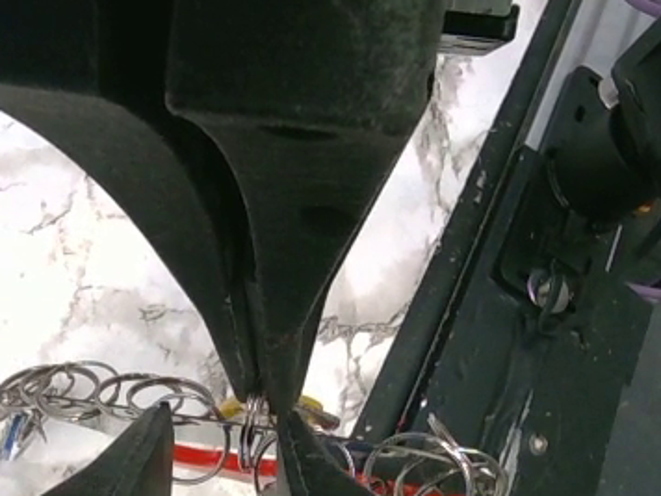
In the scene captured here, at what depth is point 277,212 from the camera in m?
0.098

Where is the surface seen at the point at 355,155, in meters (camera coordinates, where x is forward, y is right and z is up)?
(0.077, 0.002, 0.009)

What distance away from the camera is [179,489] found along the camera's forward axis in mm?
335

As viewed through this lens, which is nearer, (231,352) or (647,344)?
(231,352)

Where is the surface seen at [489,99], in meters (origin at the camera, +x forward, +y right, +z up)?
(0.523, 0.106, 0.099)

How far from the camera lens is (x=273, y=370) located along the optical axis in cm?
14.4

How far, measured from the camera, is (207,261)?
0.116 metres

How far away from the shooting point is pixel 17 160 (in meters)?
0.366

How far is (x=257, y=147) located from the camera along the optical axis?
78mm

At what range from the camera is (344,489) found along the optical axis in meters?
0.098

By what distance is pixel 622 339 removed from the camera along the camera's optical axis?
486 mm

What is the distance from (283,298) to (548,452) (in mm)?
354

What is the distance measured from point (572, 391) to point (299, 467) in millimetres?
382

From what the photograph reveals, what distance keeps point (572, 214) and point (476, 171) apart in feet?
0.227

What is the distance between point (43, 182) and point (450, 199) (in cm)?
24.6

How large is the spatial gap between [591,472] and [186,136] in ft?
1.368

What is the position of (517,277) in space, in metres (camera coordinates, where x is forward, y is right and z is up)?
(0.467, 0.115, -0.019)

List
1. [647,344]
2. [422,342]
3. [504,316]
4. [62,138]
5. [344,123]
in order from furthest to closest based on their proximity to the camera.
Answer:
[647,344] → [504,316] → [422,342] → [62,138] → [344,123]

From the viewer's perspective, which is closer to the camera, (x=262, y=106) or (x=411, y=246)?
(x=262, y=106)

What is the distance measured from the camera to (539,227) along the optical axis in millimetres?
490

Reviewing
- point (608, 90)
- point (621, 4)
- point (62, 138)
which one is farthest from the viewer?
point (621, 4)

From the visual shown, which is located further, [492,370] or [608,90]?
[608,90]
